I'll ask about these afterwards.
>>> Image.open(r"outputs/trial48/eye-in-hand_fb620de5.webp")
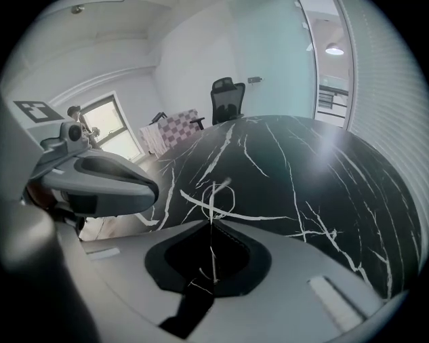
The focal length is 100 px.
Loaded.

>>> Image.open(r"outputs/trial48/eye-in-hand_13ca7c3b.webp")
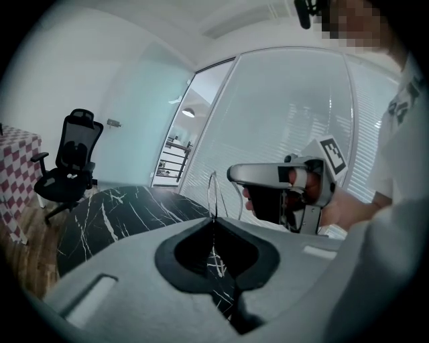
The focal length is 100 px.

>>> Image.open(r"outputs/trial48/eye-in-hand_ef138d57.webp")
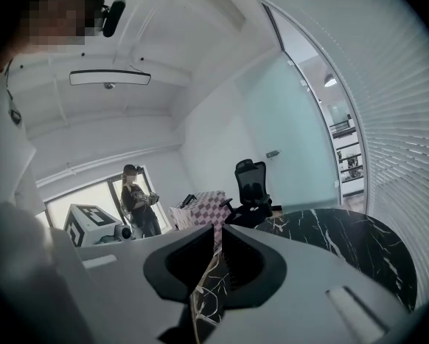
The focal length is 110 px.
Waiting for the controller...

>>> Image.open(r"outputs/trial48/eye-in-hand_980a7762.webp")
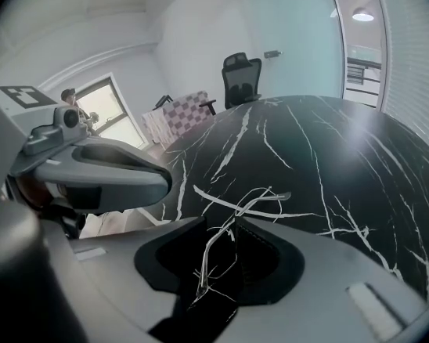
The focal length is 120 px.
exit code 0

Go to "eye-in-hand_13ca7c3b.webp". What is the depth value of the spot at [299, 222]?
4.3 inches.

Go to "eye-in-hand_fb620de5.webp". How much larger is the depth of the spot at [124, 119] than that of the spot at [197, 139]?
56.5 inches.

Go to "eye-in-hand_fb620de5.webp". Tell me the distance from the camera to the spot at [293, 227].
3.8 inches.

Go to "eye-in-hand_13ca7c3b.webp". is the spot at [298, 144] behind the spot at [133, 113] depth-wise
No.

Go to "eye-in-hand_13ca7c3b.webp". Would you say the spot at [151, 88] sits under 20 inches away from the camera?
No.

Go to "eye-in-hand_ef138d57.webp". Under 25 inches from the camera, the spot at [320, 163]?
No.

